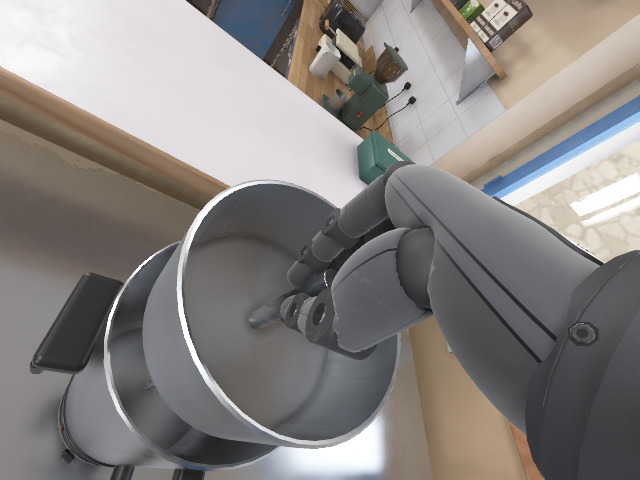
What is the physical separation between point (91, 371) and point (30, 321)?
38.1 centimetres

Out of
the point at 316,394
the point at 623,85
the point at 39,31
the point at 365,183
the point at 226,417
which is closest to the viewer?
the point at 226,417

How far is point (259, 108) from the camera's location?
648 millimetres

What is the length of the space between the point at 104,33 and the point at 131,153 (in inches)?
8.59

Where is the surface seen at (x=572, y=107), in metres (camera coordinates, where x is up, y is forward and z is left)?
(0.467, 1.043, -0.890)

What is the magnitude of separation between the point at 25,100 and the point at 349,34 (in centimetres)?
201.4

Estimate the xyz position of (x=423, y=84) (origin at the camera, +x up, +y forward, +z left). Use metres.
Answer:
(0.815, 1.551, -0.543)

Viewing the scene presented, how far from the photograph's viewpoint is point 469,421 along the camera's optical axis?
901 mm

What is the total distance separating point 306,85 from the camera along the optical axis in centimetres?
139.1

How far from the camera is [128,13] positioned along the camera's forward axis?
1.735 ft

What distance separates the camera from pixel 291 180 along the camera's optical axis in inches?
23.50

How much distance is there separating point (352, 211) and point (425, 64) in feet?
6.008

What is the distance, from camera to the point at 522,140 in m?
1.151

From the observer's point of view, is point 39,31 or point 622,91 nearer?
point 39,31

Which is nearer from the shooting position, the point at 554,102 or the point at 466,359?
the point at 466,359

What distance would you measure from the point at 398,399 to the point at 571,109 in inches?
45.53

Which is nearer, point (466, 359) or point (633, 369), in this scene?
point (633, 369)

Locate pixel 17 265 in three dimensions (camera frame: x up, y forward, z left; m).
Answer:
(-0.041, 0.480, 0.491)

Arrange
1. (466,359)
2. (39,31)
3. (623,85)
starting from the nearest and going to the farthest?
(466,359) → (39,31) → (623,85)

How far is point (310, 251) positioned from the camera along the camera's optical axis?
17.0cm

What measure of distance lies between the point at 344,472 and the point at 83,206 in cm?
78.7

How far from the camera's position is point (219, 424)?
13.8cm

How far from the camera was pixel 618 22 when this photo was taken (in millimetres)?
867
